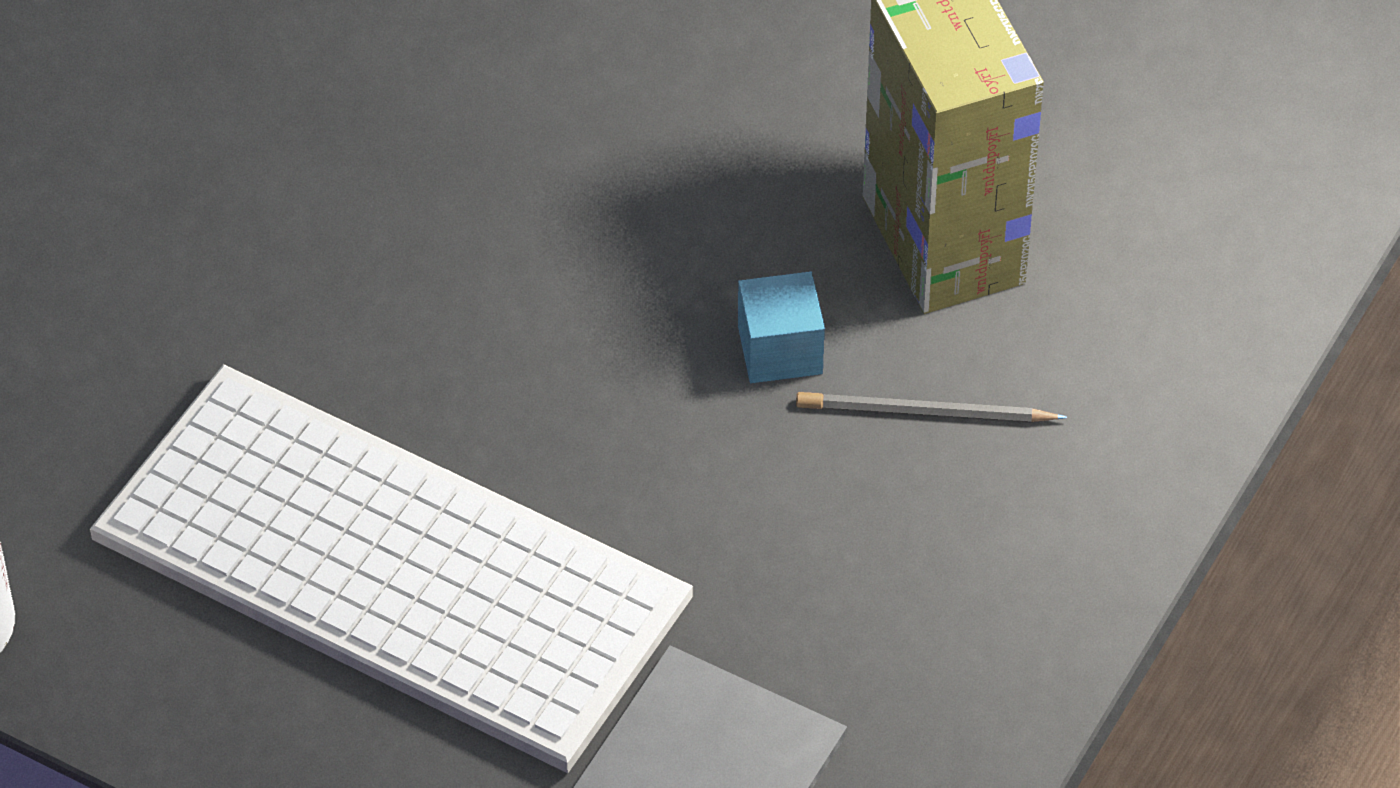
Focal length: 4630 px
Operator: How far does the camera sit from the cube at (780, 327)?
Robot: 8.4 ft
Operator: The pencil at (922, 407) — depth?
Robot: 8.4 ft
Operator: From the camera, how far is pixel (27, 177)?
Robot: 8.8 ft
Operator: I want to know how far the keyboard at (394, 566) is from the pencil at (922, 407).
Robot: 1.0 ft
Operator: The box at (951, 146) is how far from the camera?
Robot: 8.2 ft
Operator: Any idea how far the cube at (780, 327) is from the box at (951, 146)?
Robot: 0.5 ft
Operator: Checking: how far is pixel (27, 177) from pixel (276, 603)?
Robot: 1.1 ft
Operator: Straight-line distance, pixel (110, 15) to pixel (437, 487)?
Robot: 1.4 ft
